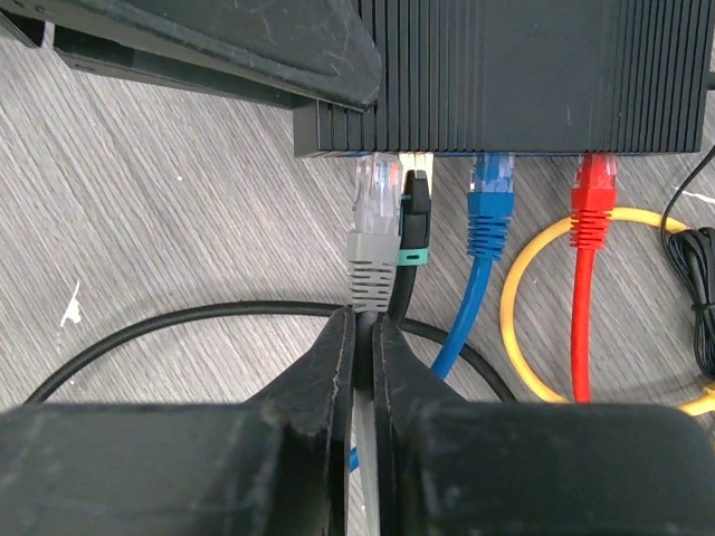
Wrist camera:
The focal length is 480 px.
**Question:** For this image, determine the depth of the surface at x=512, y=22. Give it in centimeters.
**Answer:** Around 13.6 cm

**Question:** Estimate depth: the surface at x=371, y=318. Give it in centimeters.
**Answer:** Around 13.4 cm

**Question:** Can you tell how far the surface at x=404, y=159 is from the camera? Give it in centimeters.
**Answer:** Around 13.7 cm

